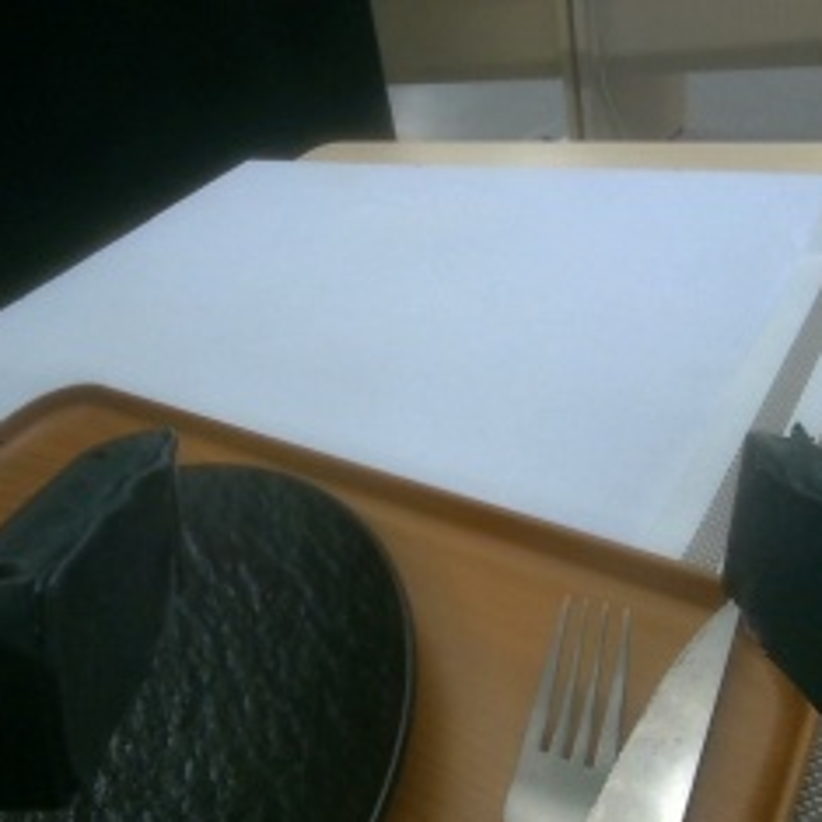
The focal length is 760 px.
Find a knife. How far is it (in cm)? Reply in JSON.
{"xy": [673, 718], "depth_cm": 18.9}
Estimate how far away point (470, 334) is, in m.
0.377
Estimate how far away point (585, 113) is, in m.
1.717
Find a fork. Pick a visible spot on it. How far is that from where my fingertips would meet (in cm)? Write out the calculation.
Where the fingertips would meet: pixel (443, 464), depth ~ 11.2 cm
Fork: pixel (561, 736), depth ~ 19.7 cm
Ahead = object depth - fingertip depth = 19.7 - 11.2 = 8.5 cm
Right of the fingertips ~ 3.8 cm
Down from the fingertips ~ 7.6 cm
Total distance = sqrt(ahead**2 + right**2 + down**2) = sqrt(8.5**2 + 3.8**2 + 7.6**2) = 12.0 cm
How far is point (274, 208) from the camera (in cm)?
57.8
